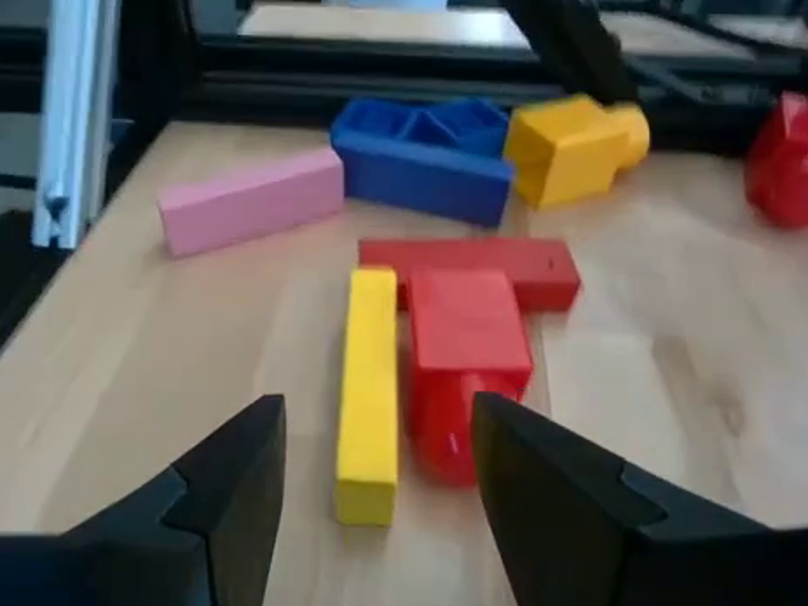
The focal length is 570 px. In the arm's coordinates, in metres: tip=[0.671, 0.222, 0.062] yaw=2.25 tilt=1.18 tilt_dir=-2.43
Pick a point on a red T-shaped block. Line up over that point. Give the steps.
Red T-shaped block: at (470, 332)
Going straight down, the gripper lands at: (382, 495)
Gap right in the picture ≈ 0.026 m
Gap up in the picture ≈ 0.038 m
Picture right, in the arm's axes = (cos(yaw), sin(yaw)) = (cos(2.25), sin(2.25)) = (-0.628, 0.778)
Picture up, in the arm's axes = (-sin(yaw), cos(yaw)) = (-0.778, -0.628)
Move = gap right · picture right + gap up · picture up = 0.026 · (-0.628, 0.778) + 0.038 · (-0.778, -0.628) = (-0.046, -0.004) m
New position = tip + move = (0.671, 0.222) + (-0.046, -0.004) = (0.625, 0.218) m
Distance to move = √((-0.046)² + (-0.004)²) = 0.046 m
Lined up before moving (within 0.02 m)? 0.046 ≥ 0.02, so no
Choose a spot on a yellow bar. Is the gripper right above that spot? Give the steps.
Yellow bar: at (369, 393)
Going straight down, the gripper lands at: (382, 495)
Gap right in the picture ≈ -0.002 m
Gap up in the picture ≈ 0.023 m
Picture right, in the arm's axes = (cos(yaw), sin(yaw)) = (cos(2.25), sin(2.25)) = (-0.628, 0.778)
Picture up, in the arm's axes = (-sin(yaw), cos(yaw)) = (-0.778, -0.628)
Move = gap right · picture right + gap up · picture up = -0.002 · (-0.628, 0.778) + 0.023 · (-0.778, -0.628) = (-0.017, -0.016) m
New position = tip + move = (0.671, 0.222) + (-0.017, -0.016) = (0.654, 0.206) m
Distance to move = √((-0.017)² + (-0.016)²) = 0.023 m
Lined up (within 0.02 m)? 0.023 ≥ 0.02, so no
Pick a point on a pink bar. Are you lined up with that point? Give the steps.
Pink bar: at (253, 196)
Going straight down, the gripper lands at: (382, 495)
Gap right in the picture ≈ -0.040 m
Gap up in the picture ≈ 0.124 m
Picture right, in the arm's axes = (cos(yaw), sin(yaw)) = (cos(2.25), sin(2.25)) = (-0.628, 0.778)
Picture up, in the arm's axes = (-sin(yaw), cos(yaw)) = (-0.778, -0.628)
Move = gap right · picture right + gap up · picture up = -0.040 · (-0.628, 0.778) + 0.124 · (-0.778, -0.628) = (-0.071, -0.109) m
New position = tip + move = (0.671, 0.222) + (-0.071, -0.109) = (0.600, 0.113) m
Distance to move = √((-0.071)² + (-0.109)²) = 0.130 m
Lined up (within 0.02 m)? 0.130 ≥ 0.02, so no
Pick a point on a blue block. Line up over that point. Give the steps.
Blue block: at (435, 140)
Going straight down, the gripper lands at: (382, 495)
Gap right in the picture ≈ 0.034 m
Gap up in the picture ≈ 0.163 m
Picture right, in the arm's axes = (cos(yaw), sin(yaw)) = (cos(2.25), sin(2.25)) = (-0.628, 0.778)
Picture up, in the arm's axes = (-sin(yaw), cos(yaw)) = (-0.778, -0.628)
Move = gap right · picture right + gap up · picture up = 0.034 · (-0.628, 0.778) + 0.163 · (-0.778, -0.628) = (-0.148, -0.076) m
New position = tip + move = (0.671, 0.222) + (-0.148, -0.076) = (0.523, 0.146) m
Distance to move = √((-0.148)² + (-0.076)²) = 0.166 m
Lined up before moving (within 0.02 m)? 0.166 ≥ 0.02, so no
